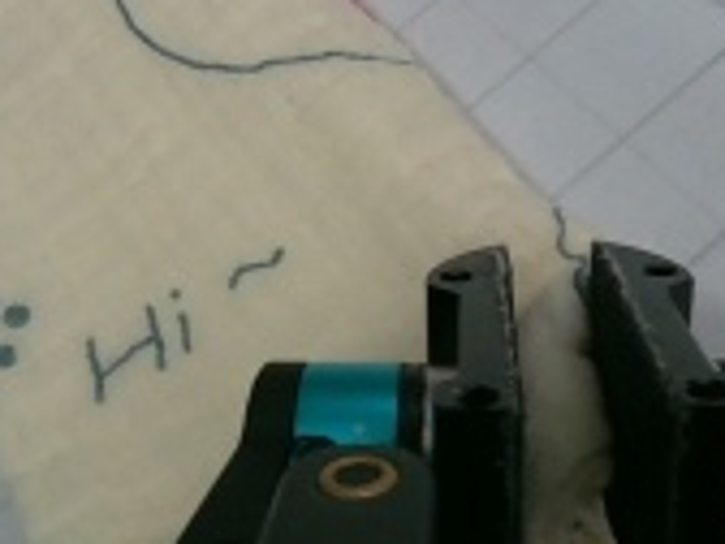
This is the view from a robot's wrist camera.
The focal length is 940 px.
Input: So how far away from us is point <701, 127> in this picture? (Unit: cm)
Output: 12.2 centimeters
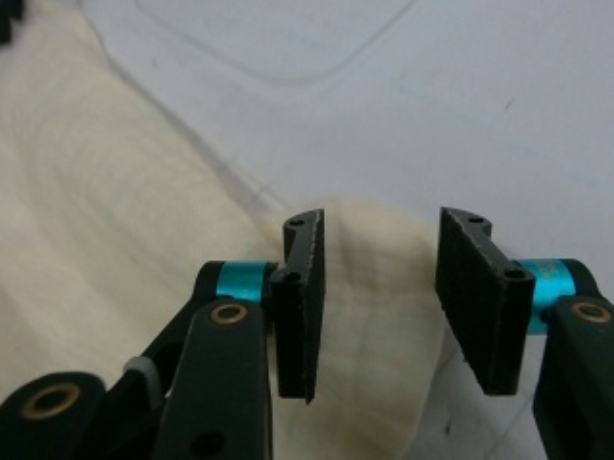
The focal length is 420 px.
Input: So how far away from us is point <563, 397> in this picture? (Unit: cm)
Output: 6.2 centimeters
